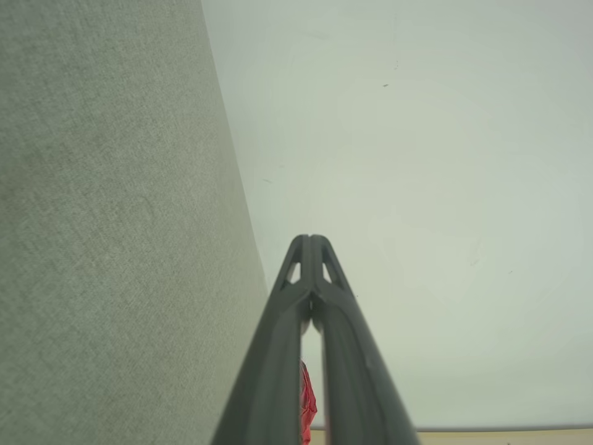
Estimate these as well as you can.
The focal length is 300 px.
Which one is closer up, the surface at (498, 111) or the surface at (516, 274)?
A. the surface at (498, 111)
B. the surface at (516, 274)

A. the surface at (498, 111)

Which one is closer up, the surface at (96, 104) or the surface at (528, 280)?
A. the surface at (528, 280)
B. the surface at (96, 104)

B. the surface at (96, 104)

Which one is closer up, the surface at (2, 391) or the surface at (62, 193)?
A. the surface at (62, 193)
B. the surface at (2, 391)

B. the surface at (2, 391)

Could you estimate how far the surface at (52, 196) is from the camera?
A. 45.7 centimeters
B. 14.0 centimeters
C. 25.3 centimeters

B. 14.0 centimeters

